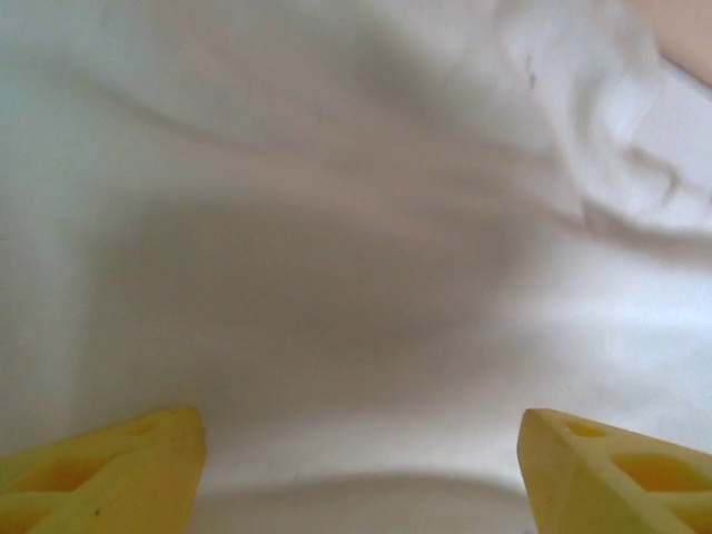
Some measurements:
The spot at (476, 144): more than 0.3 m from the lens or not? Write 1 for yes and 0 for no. 0
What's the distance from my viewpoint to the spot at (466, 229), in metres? Estimated at 0.13 m.
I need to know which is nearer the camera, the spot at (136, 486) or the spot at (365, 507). The closer one is the spot at (136, 486).
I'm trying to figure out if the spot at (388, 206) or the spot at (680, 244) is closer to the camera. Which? The nearer one is the spot at (388, 206).
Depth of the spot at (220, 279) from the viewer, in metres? Roughly 0.10 m from the viewpoint.
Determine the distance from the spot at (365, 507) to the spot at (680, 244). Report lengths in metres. Close to 0.14 m.
